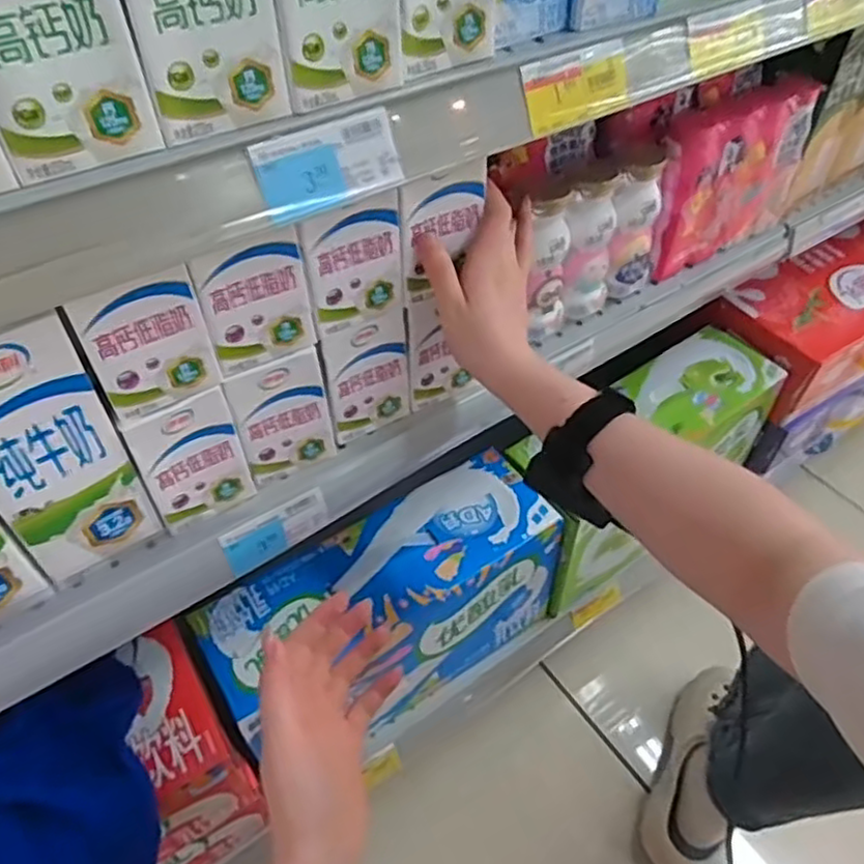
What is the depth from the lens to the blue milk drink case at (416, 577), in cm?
71.3
